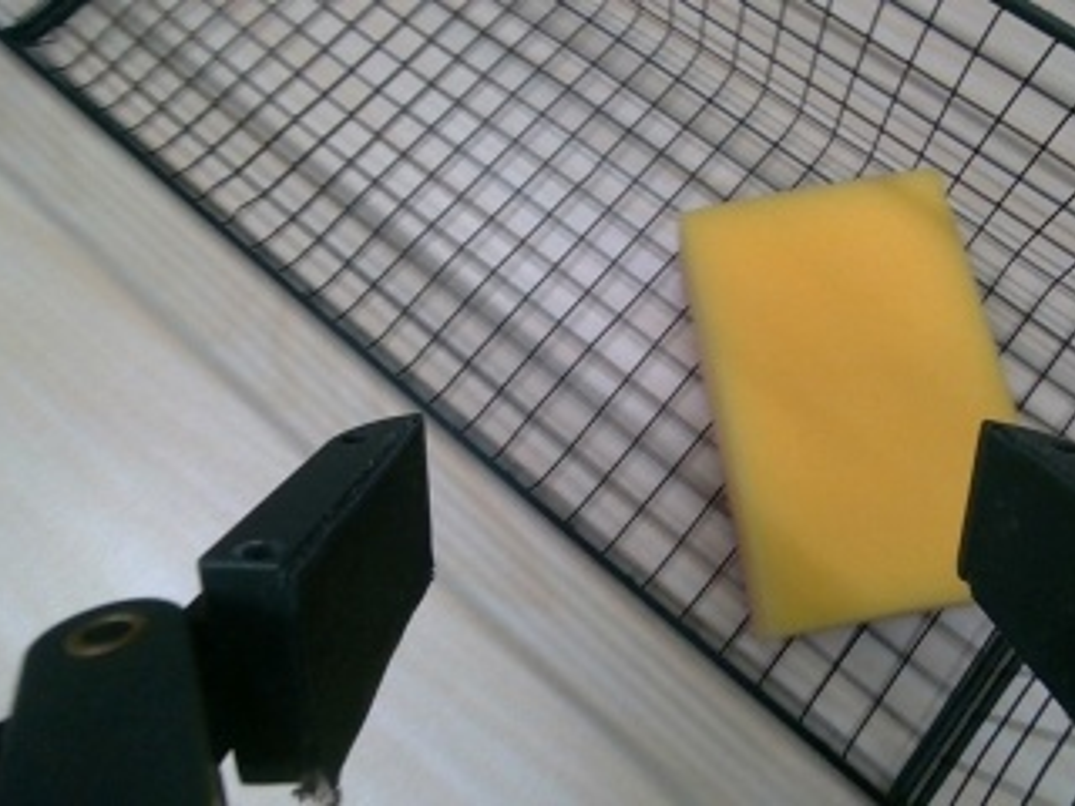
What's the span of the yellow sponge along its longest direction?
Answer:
0.109 meters
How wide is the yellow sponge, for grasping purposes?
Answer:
0.071 meters
